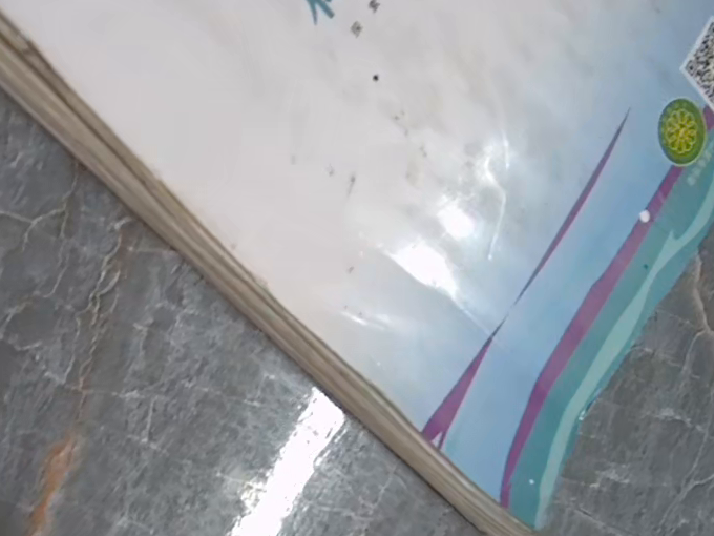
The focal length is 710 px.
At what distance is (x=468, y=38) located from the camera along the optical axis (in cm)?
22.2

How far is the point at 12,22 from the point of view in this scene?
15.3 centimetres

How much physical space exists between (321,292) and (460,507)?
0.068 metres

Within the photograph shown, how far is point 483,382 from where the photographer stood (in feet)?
0.680

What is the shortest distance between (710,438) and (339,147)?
148mm

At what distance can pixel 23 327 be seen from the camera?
5.92 inches

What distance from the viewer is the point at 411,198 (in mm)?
206

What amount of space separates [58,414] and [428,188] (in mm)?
114

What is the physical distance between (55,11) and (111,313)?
0.065m

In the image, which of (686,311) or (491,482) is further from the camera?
(686,311)

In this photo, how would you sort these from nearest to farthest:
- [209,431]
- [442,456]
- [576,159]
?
[209,431]
[442,456]
[576,159]

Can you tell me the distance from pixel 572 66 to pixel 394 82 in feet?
0.187

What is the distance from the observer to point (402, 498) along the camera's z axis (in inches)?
7.76

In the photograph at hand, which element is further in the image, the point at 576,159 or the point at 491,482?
the point at 576,159

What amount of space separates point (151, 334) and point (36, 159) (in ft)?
0.156

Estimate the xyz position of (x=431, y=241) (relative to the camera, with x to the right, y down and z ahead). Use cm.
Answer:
(1.7, -0.5, 20.8)

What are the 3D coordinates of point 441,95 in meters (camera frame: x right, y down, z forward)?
(0.019, -0.041, 0.215)

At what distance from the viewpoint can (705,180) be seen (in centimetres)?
25.9

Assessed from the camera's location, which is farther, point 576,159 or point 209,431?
point 576,159

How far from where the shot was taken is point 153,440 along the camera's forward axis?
0.163 meters

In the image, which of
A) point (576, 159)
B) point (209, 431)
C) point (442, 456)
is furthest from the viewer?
point (576, 159)

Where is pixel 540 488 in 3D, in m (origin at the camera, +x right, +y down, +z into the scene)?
(0.046, 0.056, 0.204)

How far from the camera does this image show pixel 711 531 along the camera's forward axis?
250 mm
